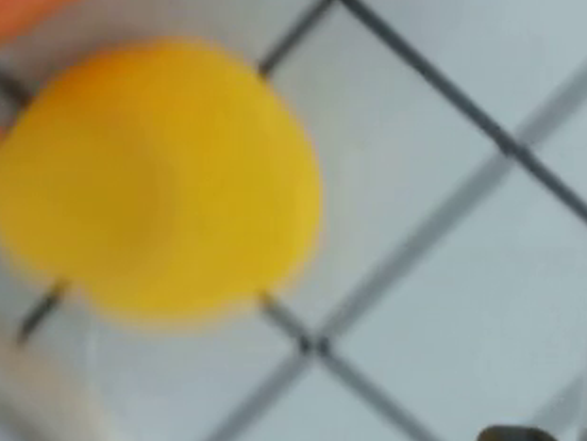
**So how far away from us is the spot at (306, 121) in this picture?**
That's 19.7 cm.

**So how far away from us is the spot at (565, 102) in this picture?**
That's 19.7 cm.

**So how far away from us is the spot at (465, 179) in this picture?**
That's 20.0 cm.

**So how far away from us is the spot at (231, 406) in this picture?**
That's 20.8 cm.

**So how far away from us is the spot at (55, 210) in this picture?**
That's 16.4 cm.

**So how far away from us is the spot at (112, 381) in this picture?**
That's 20.7 cm.

